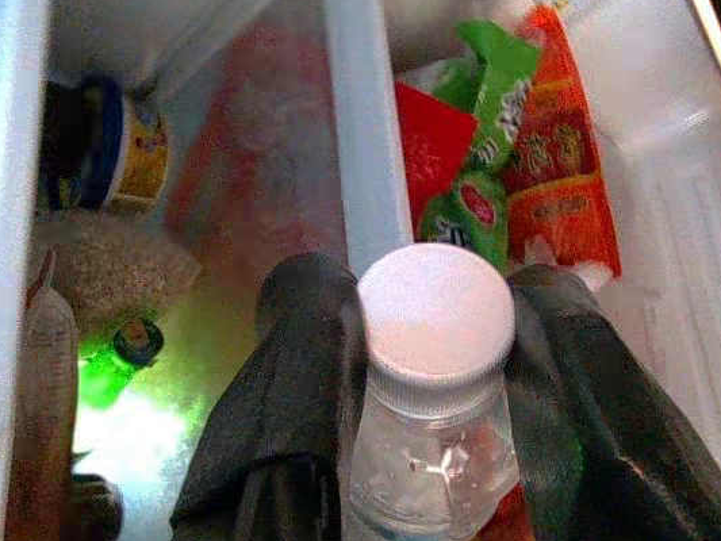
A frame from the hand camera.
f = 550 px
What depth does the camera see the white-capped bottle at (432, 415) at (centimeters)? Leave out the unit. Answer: 9.2
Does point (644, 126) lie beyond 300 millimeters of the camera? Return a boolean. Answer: True
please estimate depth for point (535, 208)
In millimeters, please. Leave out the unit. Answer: 401
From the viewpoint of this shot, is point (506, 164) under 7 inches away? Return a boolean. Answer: False
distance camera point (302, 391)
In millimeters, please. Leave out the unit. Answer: 64
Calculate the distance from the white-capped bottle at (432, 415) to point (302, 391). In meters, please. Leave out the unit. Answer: 0.035
